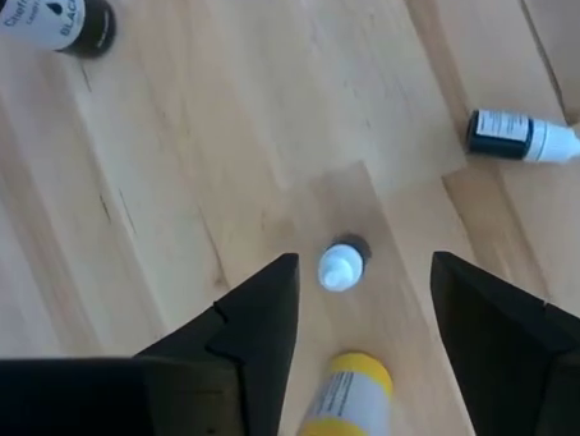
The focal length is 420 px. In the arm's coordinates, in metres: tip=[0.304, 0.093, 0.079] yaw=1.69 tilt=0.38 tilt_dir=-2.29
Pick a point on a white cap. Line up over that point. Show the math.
White cap: pixel (340, 269)
Spot straight below the gripper: (407, 230)
Error right in the image ≈ -0.022 m
Error up in the image ≈ -0.010 m
Image right, in the arm's axes = (cos(yaw), sin(yaw)) = (cos(1.69), sin(1.69)) = (-0.119, 0.993)
Image up, in the arm's axes = (-sin(yaw), cos(yaw)) = (-0.993, -0.119)
Move = error right × image right + error up × image up = -0.022 × (-0.119, 0.993) + (-0.010) × (-0.993, -0.119) = (0.013, -0.021) m
Target = tip + move = (0.304, 0.093) + (0.013, -0.021) = (0.317, 0.072) m
Length of the move = √(0.013² + (-0.021)²) = 0.025 m
Lined up to begin with (within 0.02 m)? 0.025 ≥ 0.02, so no
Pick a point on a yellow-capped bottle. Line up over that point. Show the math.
Yellow-capped bottle: pixel (344, 398)
Spot straight below the gripper: (407, 230)
Error right in the image ≈ -0.019 m
Error up in the image ≈ -0.061 m
Image right, in the arm's axes = (cos(yaw), sin(yaw)) = (cos(1.69), sin(1.69)) = (-0.119, 0.993)
Image up, in the arm's axes = (-sin(yaw), cos(yaw)) = (-0.993, -0.119)
Move = error right × image right + error up × image up = -0.019 × (-0.119, 0.993) + (-0.061) × (-0.993, -0.119) = (0.063, -0.012) m
Target = tip + move = (0.304, 0.093) + (0.063, -0.012) = (0.367, 0.081) m
Length of the move = √(0.063² + (-0.012)²) = 0.064 m
Lined up to begin with (within 0.02 m)? 0.064 ≥ 0.02, so no
